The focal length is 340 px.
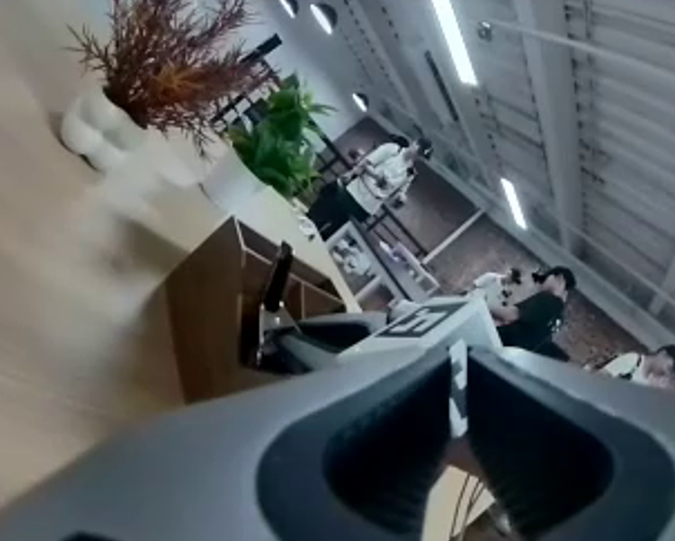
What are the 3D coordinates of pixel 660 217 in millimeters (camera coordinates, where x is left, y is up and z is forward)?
(-3043, 345, 2234)

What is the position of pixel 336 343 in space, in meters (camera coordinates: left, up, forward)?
(0.002, -0.070, 0.343)

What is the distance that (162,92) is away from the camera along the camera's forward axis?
1.172 feet

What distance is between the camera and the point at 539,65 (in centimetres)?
188.4

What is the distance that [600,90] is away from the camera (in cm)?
183.4

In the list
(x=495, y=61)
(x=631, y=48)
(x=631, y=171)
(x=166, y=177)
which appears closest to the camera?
(x=166, y=177)

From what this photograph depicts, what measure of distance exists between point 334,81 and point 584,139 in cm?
365.8

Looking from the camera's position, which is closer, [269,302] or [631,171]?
[269,302]

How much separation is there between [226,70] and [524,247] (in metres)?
4.478

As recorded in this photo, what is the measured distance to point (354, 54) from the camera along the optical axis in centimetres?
443.2

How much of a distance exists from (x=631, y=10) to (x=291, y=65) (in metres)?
4.378

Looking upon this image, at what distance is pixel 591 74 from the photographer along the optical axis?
1798 mm

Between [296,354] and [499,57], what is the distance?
351.8cm

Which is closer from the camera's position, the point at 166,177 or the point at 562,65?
the point at 166,177

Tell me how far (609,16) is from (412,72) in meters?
3.247

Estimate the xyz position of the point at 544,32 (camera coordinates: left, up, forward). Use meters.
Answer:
(-1.340, 1.650, 1.635)

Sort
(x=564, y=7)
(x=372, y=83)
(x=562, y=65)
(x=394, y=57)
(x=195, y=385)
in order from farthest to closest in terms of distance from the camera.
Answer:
(x=372, y=83) → (x=394, y=57) → (x=562, y=65) → (x=564, y=7) → (x=195, y=385)

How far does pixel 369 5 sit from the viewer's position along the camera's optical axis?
379.9 centimetres

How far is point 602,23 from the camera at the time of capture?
1348mm

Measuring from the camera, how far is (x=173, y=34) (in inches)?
12.74

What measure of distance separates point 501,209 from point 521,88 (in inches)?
71.91

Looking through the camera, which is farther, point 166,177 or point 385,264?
point 385,264

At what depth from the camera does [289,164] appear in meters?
0.640
